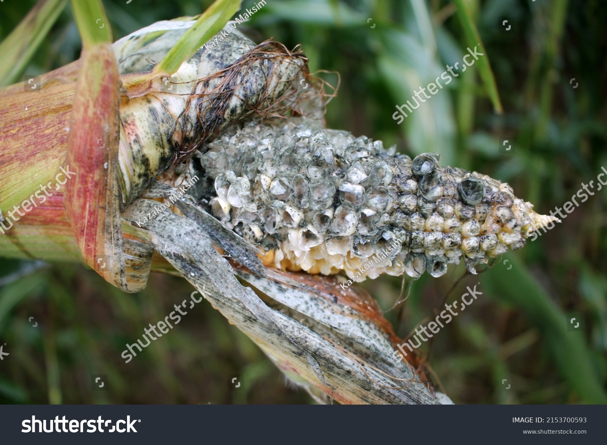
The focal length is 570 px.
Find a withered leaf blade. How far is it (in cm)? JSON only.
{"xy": [96, 165], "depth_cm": 18.9}
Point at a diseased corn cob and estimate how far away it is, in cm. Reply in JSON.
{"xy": [357, 202], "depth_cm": 20.4}
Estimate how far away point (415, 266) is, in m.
0.213
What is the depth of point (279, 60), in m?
0.225
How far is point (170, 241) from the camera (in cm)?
20.4
